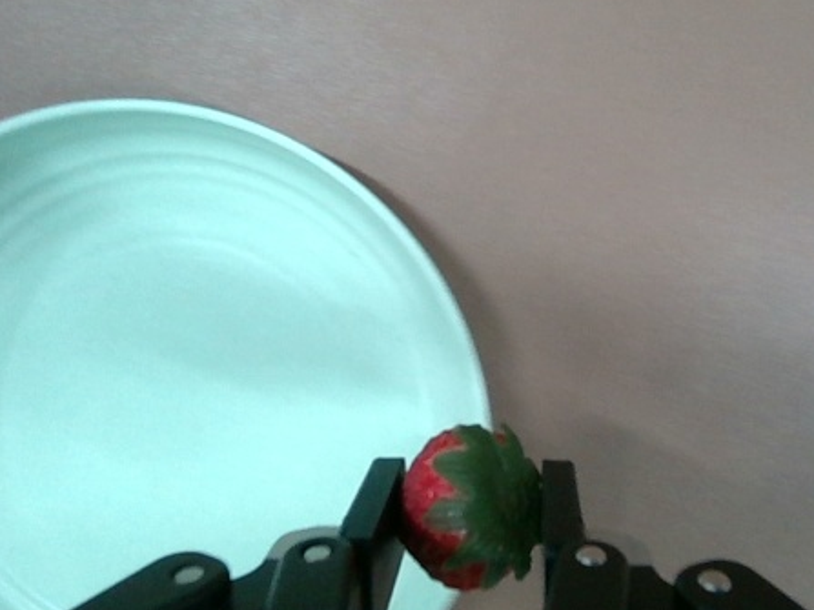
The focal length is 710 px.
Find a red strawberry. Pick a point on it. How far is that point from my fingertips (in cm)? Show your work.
Where the fingertips would meet: pixel (471, 527), depth ≈ 16.4 cm
Red strawberry: pixel (468, 505), depth ≈ 13.6 cm
Ahead = object depth − fingertip depth = 13.6 − 16.4 = -2.8 cm
Right of the fingertips ≈ 0.1 cm
Down from the fingertips ≈ -1.5 cm
Total distance = √(ahead² + right² + down²) = √((-2.8)² + 0.1² + (-1.5)²) = 3.2 cm
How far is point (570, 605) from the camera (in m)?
0.102
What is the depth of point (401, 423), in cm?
21.9
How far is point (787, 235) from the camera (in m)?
0.226
